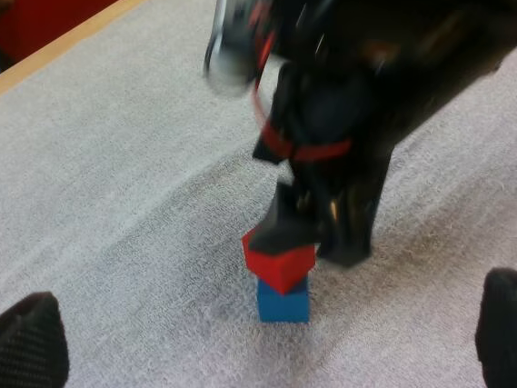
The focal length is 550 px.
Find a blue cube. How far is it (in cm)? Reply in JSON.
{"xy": [277, 308], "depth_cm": 43.3}
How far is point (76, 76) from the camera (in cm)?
70.3
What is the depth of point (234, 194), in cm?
54.2
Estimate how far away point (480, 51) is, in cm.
22.2
